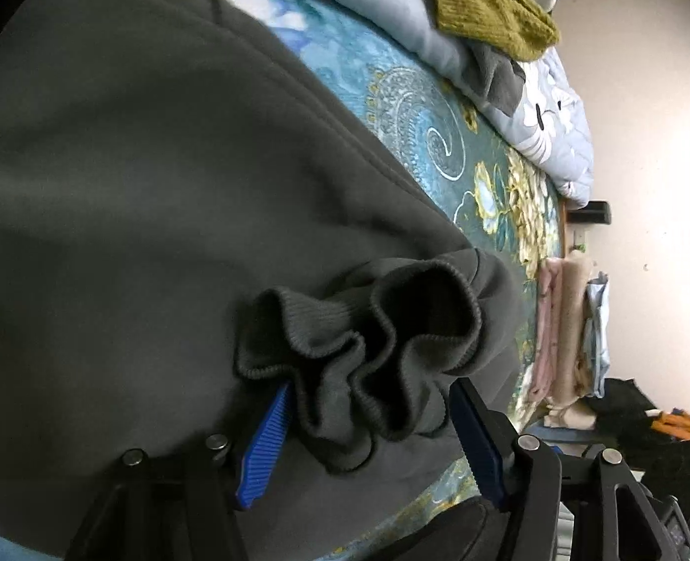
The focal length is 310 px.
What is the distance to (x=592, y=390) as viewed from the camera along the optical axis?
1.562 ft

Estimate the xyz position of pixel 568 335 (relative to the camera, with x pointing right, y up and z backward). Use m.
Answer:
(0.457, -0.108, -0.499)

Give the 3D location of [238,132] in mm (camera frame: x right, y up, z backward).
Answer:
(-39, 54, -97)

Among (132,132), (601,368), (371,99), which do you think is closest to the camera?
(132,132)

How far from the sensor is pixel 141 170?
79mm

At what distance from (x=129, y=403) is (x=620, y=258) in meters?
2.212

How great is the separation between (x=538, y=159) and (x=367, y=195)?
0.480m

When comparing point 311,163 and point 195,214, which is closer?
point 195,214

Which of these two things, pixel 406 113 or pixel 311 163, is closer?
pixel 311 163

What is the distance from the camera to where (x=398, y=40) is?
16.8 cm

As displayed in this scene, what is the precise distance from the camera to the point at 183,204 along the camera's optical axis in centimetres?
9.0

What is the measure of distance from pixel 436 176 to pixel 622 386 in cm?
204.9

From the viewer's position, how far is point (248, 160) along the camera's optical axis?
0.103m

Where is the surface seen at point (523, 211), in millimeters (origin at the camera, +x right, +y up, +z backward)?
(258, 105, -385)

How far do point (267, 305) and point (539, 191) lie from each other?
578mm

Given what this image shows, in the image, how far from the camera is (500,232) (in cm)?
30.7

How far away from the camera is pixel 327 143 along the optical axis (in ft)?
0.376

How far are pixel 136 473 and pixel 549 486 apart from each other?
10.5cm

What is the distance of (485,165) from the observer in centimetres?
27.3

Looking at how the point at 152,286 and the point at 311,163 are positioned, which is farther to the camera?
the point at 311,163

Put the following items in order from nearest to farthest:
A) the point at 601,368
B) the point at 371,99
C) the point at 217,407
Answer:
the point at 217,407 → the point at 371,99 → the point at 601,368

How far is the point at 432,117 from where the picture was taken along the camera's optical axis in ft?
0.657

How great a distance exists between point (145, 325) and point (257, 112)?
8.3 cm
